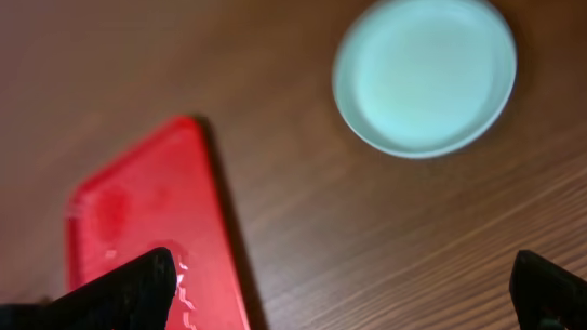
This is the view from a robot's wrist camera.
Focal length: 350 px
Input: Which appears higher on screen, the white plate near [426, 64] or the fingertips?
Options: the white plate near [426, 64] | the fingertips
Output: the white plate near [426, 64]
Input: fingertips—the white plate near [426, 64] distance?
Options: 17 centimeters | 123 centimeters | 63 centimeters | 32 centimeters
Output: 32 centimeters
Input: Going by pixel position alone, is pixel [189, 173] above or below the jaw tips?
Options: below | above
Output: above
